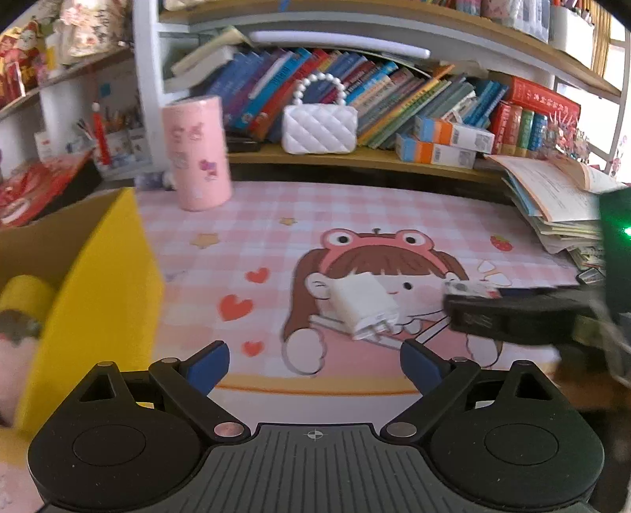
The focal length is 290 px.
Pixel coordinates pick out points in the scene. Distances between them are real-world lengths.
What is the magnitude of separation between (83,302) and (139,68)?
1.506 ft

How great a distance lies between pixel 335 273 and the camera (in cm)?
30.7

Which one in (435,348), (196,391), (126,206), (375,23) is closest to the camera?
(196,391)

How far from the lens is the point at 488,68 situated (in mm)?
470

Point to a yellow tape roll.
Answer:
(24,292)

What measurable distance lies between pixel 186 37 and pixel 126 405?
2.263ft

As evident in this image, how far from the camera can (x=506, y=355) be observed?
0.734 ft

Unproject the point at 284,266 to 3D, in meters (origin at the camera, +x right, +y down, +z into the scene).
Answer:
(-0.035, -0.006, 0.313)

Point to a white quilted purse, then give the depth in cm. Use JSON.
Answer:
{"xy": [320, 128], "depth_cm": 44.1}

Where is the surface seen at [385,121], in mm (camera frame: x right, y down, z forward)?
(126, -274, 475)

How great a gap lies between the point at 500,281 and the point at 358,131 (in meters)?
0.355

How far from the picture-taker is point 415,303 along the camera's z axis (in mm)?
275

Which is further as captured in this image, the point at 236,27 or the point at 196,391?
the point at 236,27

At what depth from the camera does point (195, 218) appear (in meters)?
0.390

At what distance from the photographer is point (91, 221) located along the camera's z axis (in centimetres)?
21.0

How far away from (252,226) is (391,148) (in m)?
0.313

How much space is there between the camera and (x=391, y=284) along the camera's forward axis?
296 mm

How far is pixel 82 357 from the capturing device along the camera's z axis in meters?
0.117

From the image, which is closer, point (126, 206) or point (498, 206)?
point (126, 206)
